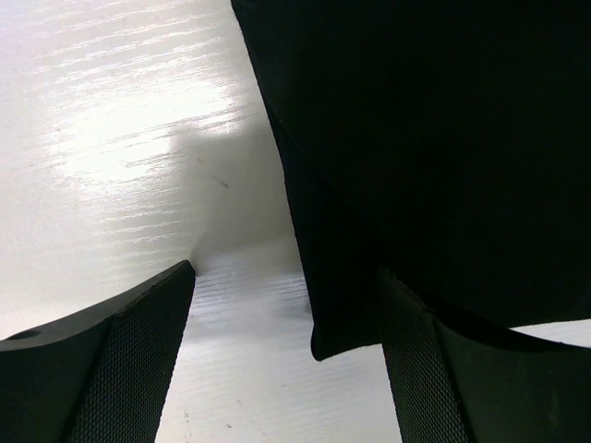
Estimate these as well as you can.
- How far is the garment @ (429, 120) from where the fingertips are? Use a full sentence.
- The distance separating the garment @ (429, 120) from the fingertips is 3.1 inches.
